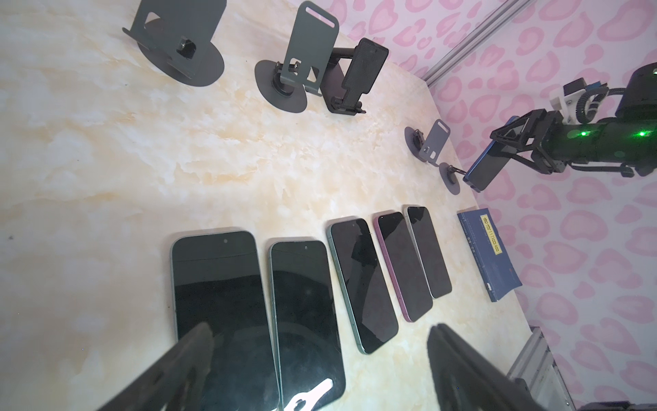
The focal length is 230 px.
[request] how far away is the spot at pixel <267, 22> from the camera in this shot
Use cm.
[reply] Approx. 37.4 cm
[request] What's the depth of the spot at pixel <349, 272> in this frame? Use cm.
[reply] Approx. 28.4 cm
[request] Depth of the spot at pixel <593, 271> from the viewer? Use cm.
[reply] Approx. 51.5 cm
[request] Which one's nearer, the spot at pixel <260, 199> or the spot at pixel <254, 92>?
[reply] The spot at pixel <260, 199>
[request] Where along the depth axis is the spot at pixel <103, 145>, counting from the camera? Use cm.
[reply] Approx. 19.2 cm
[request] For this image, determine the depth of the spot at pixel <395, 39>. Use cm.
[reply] Approx. 60.7 cm
